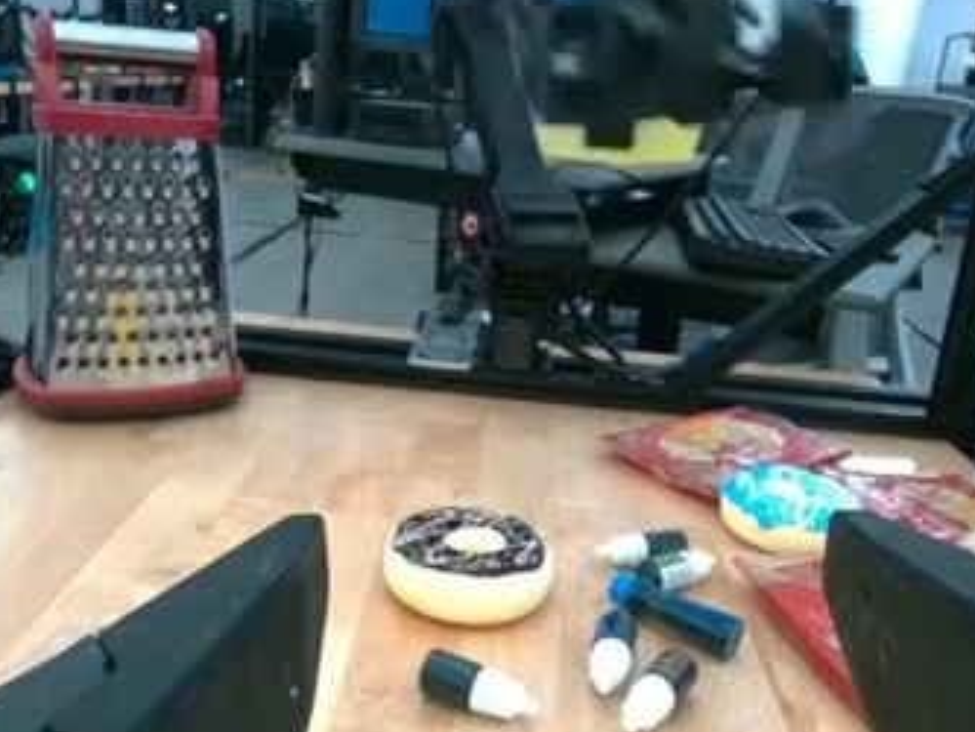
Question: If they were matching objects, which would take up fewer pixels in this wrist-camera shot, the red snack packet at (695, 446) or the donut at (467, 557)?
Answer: the red snack packet

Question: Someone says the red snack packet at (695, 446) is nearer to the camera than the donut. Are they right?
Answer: no

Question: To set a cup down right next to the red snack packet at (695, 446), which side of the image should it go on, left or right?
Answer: right

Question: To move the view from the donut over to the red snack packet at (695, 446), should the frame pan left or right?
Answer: right

